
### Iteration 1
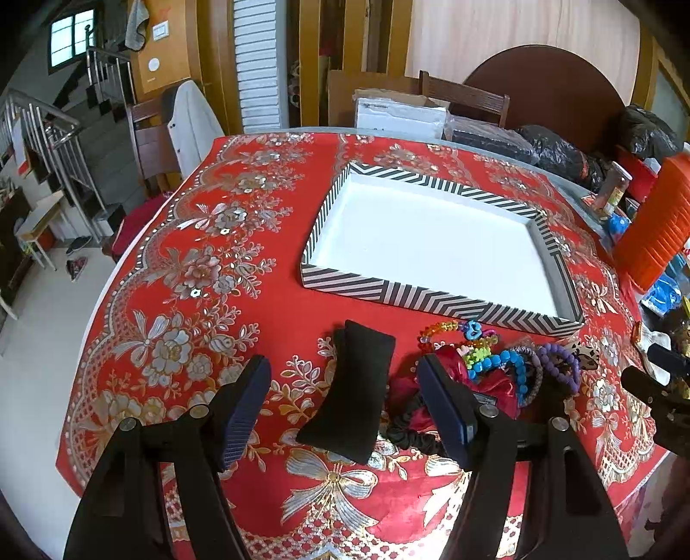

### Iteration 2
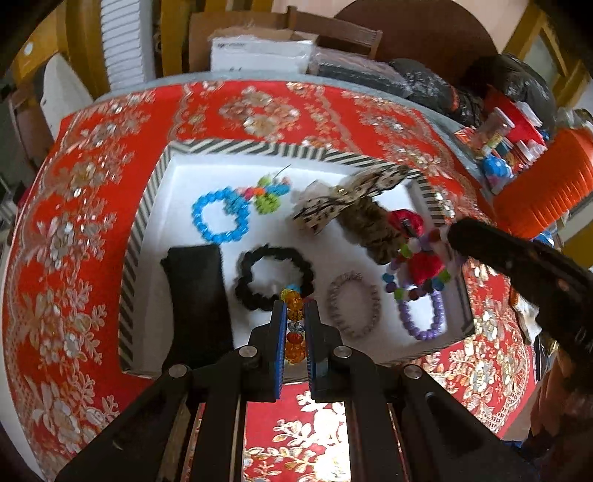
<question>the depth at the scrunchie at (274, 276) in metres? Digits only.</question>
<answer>0.200</answer>
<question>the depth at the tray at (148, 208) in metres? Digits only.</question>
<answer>0.177</answer>
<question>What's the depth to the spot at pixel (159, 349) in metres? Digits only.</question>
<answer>0.150</answer>
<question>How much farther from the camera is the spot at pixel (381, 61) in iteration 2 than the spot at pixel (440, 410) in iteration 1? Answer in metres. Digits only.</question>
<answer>0.569</answer>
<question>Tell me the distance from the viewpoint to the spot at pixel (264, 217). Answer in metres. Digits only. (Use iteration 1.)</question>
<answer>0.344</answer>
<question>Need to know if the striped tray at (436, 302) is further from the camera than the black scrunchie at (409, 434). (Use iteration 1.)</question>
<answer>Yes.</answer>
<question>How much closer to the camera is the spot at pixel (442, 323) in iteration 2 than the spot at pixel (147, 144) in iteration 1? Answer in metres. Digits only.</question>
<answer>0.600</answer>
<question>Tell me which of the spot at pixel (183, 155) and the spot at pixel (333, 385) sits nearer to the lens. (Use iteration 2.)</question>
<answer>spot at pixel (333, 385)</answer>
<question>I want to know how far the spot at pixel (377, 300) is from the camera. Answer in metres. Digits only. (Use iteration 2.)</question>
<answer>0.211</answer>
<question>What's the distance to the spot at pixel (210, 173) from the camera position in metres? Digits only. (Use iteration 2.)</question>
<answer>0.234</answer>
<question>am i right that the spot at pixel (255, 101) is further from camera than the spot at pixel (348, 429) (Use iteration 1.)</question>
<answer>Yes.</answer>
